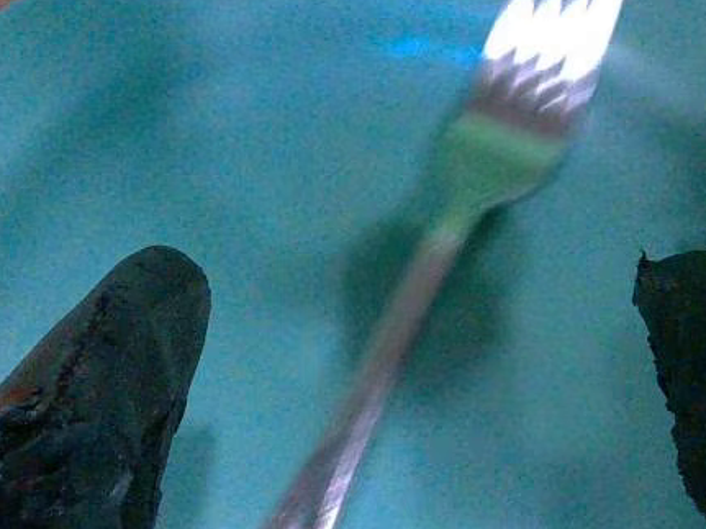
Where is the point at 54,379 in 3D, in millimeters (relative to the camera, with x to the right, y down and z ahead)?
(-29, 11, 67)

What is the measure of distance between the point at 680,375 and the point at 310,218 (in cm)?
7.7

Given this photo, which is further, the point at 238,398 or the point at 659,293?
the point at 238,398

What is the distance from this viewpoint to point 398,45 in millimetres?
144

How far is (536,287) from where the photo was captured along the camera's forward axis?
0.125m

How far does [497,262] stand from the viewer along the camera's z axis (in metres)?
0.128

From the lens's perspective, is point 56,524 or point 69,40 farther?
point 69,40

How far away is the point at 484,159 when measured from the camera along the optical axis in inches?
5.28

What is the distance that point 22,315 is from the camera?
0.136 metres

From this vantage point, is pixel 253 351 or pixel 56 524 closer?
pixel 56 524

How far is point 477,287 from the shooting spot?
0.127m

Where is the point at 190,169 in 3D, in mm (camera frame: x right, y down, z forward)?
(-35, -21, 144)

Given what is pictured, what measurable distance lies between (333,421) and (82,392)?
61 millimetres

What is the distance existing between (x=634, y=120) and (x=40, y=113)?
12.2cm

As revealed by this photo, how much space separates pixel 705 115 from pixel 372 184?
0.220 feet

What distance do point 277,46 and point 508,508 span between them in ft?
0.337

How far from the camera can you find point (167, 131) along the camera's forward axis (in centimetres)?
14.4

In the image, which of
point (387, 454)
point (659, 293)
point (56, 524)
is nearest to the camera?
point (56, 524)

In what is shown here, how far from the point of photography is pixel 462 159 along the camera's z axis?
13.5 centimetres

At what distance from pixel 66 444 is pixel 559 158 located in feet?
0.341

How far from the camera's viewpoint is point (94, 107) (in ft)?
0.463

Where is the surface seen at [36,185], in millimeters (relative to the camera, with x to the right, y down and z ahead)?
(-66, -16, 139)

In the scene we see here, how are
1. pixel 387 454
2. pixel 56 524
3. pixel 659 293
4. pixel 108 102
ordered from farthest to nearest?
pixel 108 102 > pixel 387 454 > pixel 659 293 > pixel 56 524
